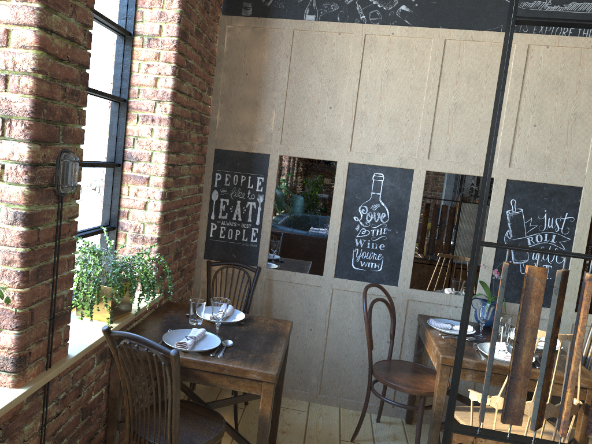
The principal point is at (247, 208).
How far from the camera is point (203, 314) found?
9.14ft

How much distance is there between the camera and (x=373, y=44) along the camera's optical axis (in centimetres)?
323

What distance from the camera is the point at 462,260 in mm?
3238

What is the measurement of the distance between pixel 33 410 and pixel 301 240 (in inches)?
81.8

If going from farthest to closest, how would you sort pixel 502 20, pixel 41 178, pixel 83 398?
pixel 502 20 → pixel 83 398 → pixel 41 178

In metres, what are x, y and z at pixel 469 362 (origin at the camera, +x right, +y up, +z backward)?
(1.11, -0.77, -2.54)

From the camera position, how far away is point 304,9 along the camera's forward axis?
3305 millimetres

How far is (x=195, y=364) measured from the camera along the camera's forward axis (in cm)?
219

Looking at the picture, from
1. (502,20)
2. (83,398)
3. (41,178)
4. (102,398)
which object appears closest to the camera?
(41,178)

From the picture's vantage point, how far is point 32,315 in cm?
162

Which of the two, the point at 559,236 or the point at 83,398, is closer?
the point at 83,398

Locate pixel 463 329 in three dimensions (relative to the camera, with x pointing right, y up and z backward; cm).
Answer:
(66, -37, -157)

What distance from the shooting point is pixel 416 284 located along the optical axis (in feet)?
10.8

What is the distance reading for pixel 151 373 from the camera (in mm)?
1910

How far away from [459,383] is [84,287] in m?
2.52

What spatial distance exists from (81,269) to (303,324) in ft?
5.50

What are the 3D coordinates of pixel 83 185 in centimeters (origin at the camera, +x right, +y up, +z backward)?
(-78, 11, -244)

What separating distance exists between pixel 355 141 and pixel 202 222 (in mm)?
1165

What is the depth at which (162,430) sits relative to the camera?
2.11 metres

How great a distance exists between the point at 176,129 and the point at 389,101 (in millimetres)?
1383

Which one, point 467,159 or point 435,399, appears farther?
point 467,159

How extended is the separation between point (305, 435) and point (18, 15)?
2.68 m
